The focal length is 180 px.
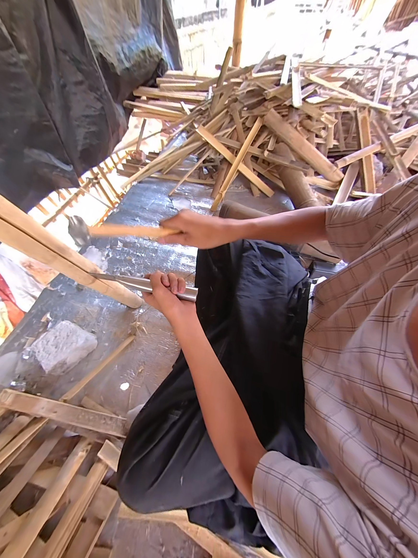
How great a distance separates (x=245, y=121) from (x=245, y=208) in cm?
56.3

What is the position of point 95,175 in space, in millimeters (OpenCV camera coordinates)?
(-858, -780, 1356)

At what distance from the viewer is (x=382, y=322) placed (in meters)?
0.209

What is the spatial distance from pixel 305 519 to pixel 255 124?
125.3 centimetres

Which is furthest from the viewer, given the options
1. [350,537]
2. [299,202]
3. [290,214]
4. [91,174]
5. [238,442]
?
[91,174]

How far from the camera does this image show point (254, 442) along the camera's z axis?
1.004 ft

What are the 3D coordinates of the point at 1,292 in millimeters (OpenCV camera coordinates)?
(-1083, 68, 935)

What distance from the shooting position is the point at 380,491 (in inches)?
5.94

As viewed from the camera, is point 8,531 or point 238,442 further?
point 8,531

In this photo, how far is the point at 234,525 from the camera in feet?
1.145

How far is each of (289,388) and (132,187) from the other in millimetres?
1169

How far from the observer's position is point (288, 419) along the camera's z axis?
33.9cm

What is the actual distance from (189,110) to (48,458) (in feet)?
6.252

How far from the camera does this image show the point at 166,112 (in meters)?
1.430

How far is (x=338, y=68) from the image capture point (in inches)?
35.20

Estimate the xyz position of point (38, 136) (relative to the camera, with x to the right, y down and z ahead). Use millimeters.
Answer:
(-853, -710, 894)

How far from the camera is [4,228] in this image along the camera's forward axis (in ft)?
0.766

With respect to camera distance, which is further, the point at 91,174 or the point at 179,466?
the point at 91,174

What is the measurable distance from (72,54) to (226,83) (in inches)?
31.52

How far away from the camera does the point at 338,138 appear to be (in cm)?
101.1

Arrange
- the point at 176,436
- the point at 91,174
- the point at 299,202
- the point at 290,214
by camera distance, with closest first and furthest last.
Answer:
the point at 176,436 → the point at 290,214 → the point at 299,202 → the point at 91,174

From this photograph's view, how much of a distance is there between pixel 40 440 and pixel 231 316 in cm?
56.4

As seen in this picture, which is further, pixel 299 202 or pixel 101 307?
pixel 299 202
